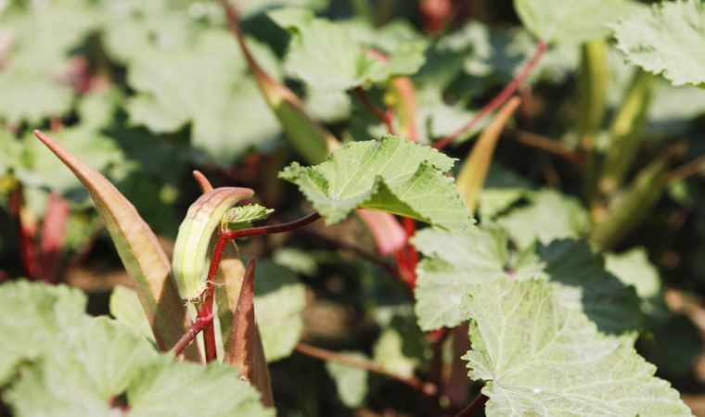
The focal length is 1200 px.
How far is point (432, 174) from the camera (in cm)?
56.7
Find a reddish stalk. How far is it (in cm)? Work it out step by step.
Pixel: (212, 277)
Opposite edges: (175, 347), (313, 212)
Size in the image = sqrt((313 - 175)**2 + (347 - 212)**2) = 193 px
Physical size ~ 9.5 cm
Distance = focal length * physical size / size in the image = 1200 * 9.5 / 193 = 59.1 cm
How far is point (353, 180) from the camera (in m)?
0.588
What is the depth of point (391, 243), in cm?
77.9
